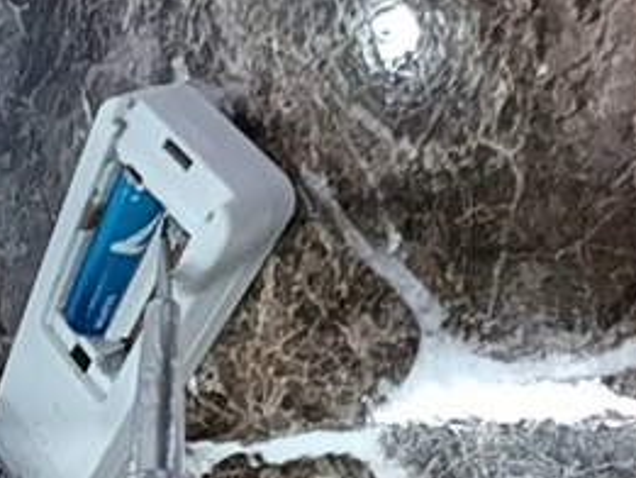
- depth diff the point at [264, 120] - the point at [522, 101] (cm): 3.0
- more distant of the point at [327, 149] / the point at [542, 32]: point at [327, 149]
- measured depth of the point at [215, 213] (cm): 13.6
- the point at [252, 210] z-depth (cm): 13.9
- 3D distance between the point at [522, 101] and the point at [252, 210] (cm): 4.8
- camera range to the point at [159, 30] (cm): 15.9
